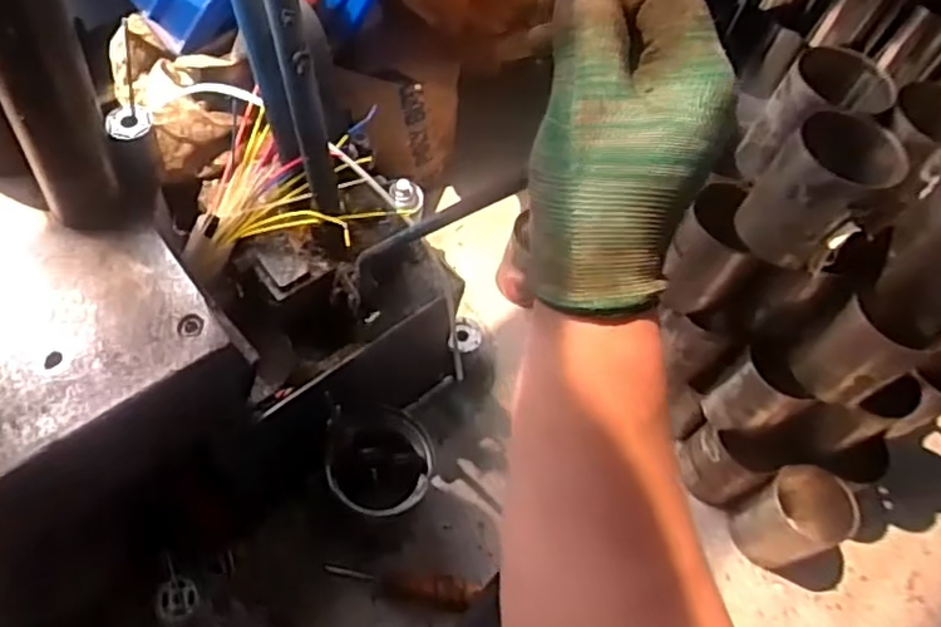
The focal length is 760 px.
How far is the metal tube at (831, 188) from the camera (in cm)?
73.2
